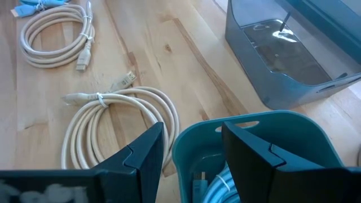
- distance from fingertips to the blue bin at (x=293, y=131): 0.142 meters.
